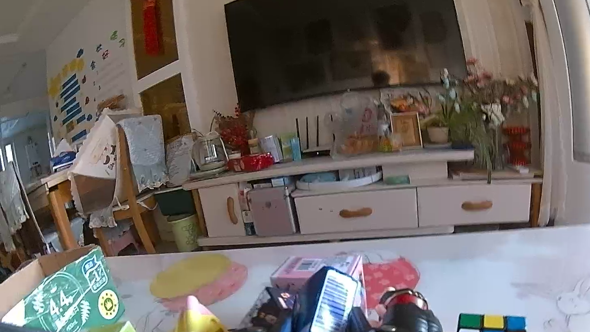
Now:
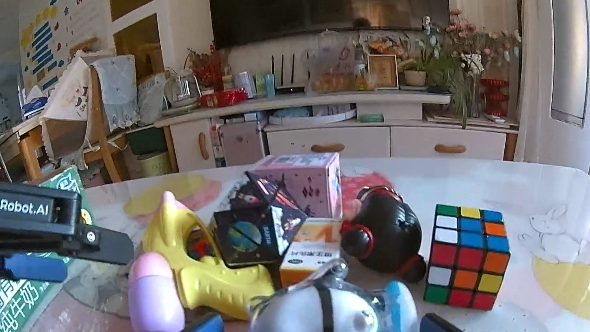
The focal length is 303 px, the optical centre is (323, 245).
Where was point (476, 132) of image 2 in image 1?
[502, 185]
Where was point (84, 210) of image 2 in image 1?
[109, 290]
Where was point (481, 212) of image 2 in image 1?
[505, 320]
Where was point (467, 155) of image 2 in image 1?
[493, 214]
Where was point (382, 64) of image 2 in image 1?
[404, 122]
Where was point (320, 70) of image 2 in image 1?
[345, 133]
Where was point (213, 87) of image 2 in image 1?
[240, 150]
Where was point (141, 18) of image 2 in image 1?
[166, 78]
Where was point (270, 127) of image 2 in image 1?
[298, 193]
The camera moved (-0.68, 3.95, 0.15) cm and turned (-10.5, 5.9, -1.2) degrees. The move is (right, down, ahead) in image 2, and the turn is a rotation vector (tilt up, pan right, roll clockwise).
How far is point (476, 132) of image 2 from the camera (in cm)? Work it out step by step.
In image 1: (502, 185)
Lens distortion: too large to triangulate
Depth ≈ 102.3 cm
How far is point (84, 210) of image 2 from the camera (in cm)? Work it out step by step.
In image 1: (109, 290)
Lens distortion: too large to triangulate
Depth ≈ 27.8 cm
